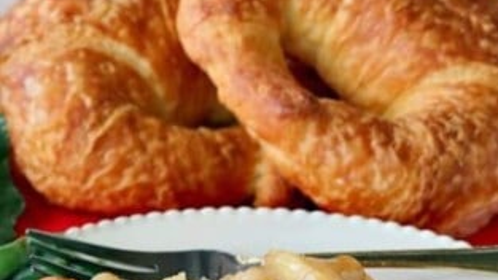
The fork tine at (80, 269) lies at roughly 64 centimetres from the camera.
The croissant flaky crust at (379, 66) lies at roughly 75 centimetres from the camera.
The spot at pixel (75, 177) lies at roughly 72 centimetres from the camera.
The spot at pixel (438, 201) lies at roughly 72 centimetres from the camera.
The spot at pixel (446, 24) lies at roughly 75 centimetres from the camera.
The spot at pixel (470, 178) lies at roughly 72 centimetres from the camera.
